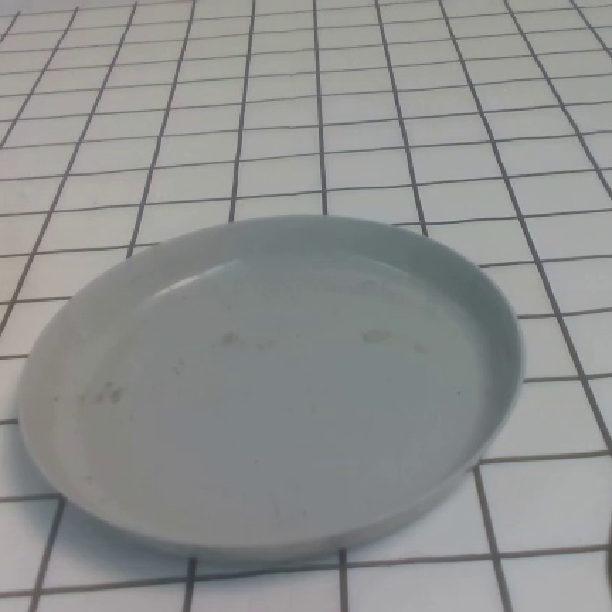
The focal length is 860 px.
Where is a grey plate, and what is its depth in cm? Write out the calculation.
Position in the image: (91, 468)
Edge pixels: (27, 449), (520, 330)
Size in pixels = √((520 − 27)² + (449 − 330)²) = 507 px
Physical size ≈ 18.5 cm
Distance from the camera = focal length × physical size ÷ size in pixels = 860 × 18.5 ÷ 507 = 31.4 cm
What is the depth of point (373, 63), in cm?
58.5
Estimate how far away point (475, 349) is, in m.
0.342
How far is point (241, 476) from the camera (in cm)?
30.0
